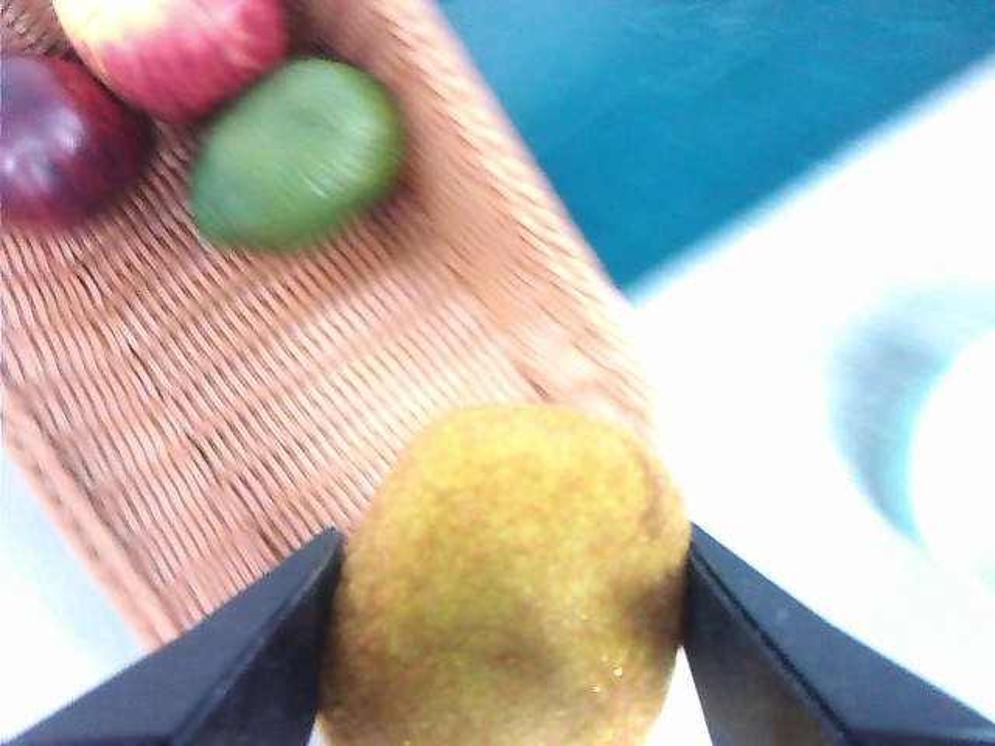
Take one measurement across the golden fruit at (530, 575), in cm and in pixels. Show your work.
Real size: about 4.9 cm
Edge pixels: (342, 575), (683, 575)
Apparent size = 683 - 342 = 341 px
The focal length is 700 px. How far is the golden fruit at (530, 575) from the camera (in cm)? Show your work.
Depth = focal length * real size / apparent size = 700 * 4.9 / 341 = 10.1 cm
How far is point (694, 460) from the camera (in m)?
0.311
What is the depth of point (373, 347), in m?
0.292
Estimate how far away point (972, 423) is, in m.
0.319
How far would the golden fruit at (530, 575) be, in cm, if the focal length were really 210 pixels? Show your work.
Depth = focal length * real size / apparent size = 210 * 4.9 / 341 = 3.0 cm
